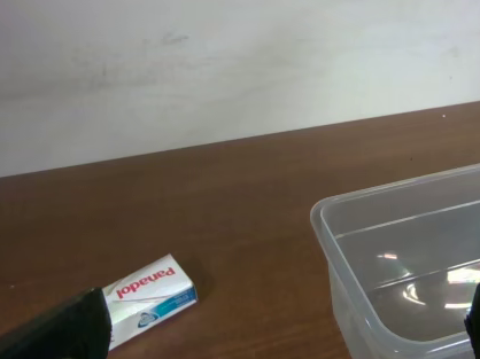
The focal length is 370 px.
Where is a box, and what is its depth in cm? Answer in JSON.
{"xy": [155, 293], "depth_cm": 29.9}
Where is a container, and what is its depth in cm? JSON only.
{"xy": [431, 234], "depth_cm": 30.1}
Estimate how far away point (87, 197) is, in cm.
49.9
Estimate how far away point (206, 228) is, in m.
0.414
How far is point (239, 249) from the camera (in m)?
0.379
